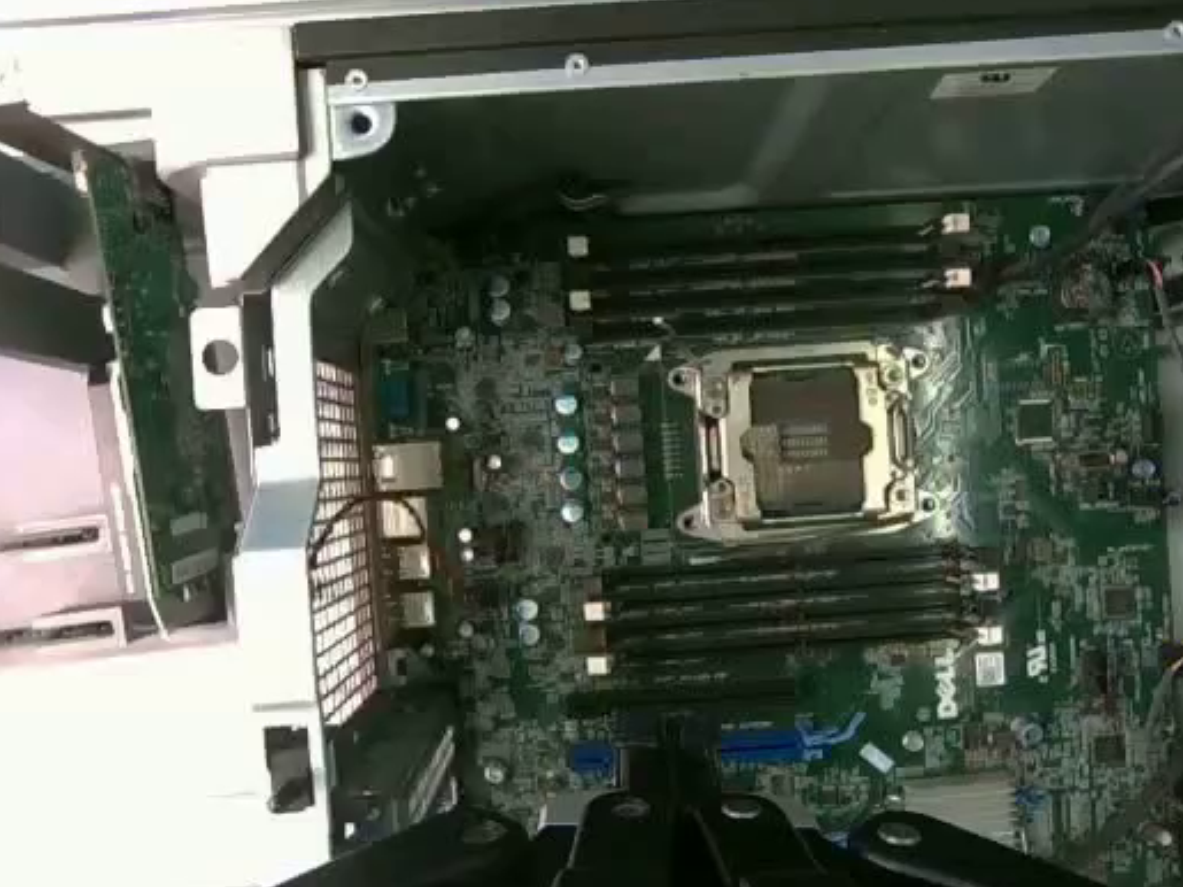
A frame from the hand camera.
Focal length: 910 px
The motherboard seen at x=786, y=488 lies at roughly 353 millimetres from the camera.
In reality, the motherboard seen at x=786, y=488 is 304 millimetres wide.
